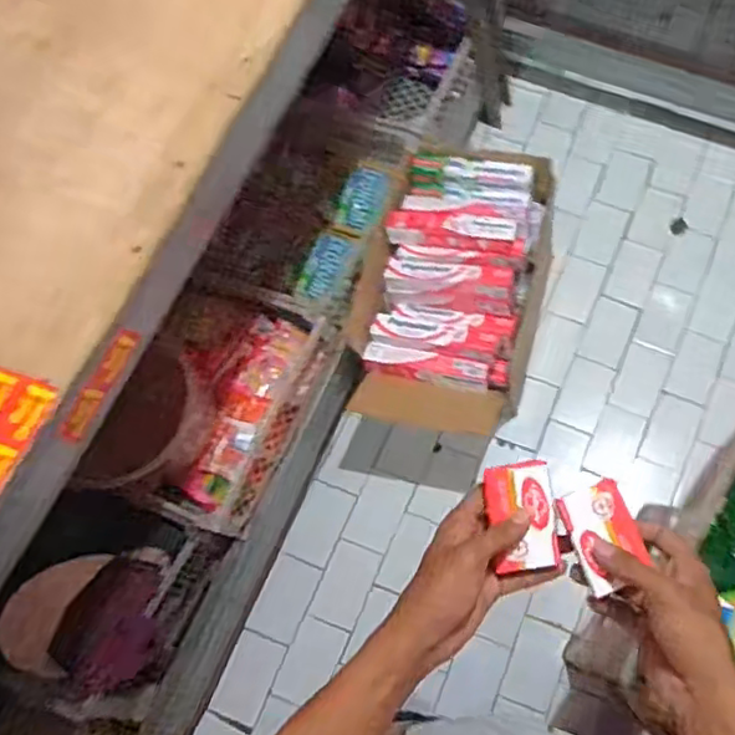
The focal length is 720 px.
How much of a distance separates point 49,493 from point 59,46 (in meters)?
0.506

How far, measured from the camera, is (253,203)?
1530 mm

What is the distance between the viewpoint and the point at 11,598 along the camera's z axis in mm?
1228

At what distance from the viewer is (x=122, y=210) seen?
0.796 meters

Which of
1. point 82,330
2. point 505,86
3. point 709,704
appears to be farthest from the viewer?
point 505,86

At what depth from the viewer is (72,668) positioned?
1216 mm

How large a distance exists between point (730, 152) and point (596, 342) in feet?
1.831

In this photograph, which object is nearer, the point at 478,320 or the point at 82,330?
the point at 82,330

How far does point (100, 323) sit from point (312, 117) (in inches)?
34.75

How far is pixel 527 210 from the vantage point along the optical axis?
125.6cm

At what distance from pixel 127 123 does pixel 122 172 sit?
7.7 centimetres

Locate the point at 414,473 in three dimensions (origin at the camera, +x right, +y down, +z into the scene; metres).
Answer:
(0.116, 0.211, 1.459)

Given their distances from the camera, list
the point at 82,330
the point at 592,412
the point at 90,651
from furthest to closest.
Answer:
the point at 592,412 > the point at 90,651 > the point at 82,330

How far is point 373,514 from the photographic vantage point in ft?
4.769

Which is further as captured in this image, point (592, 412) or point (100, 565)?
point (592, 412)

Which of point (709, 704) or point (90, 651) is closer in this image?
point (709, 704)

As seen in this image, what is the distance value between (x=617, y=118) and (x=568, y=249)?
32.7 centimetres

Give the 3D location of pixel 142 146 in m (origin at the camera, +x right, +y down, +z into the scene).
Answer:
(-0.220, -0.236, 0.846)

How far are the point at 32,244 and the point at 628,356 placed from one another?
1054 mm

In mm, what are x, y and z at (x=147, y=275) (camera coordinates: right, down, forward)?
(-202, -92, 792)

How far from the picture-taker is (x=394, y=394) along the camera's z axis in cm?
147.1

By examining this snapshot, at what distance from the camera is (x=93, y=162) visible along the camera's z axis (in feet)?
2.765

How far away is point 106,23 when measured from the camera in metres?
0.920
